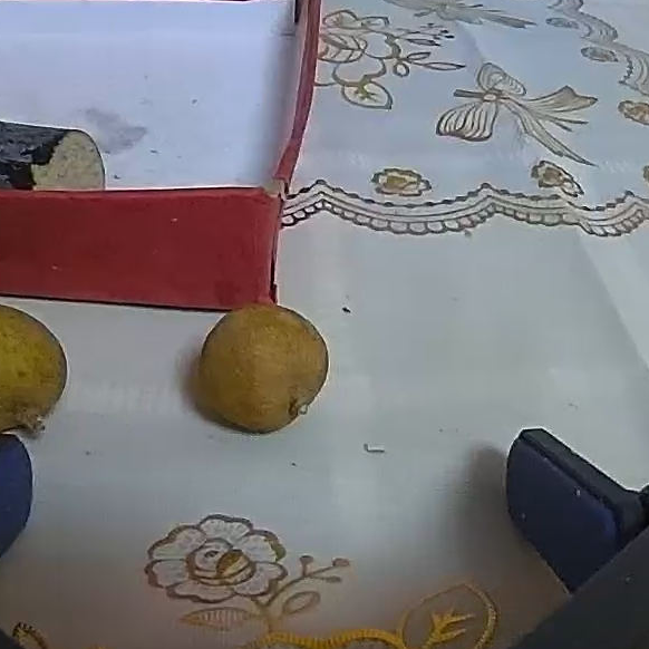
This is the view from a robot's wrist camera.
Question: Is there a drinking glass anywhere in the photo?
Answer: No, there isn't.

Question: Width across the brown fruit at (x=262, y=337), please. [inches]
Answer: 1.0 inches.

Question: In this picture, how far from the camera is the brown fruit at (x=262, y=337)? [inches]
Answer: 6.4 inches.

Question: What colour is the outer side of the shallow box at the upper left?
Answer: The outer side of the box is red.

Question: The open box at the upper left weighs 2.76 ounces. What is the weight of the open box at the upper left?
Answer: The open box weighs 2.76 ounces.

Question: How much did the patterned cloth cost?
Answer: The photo can't show that.

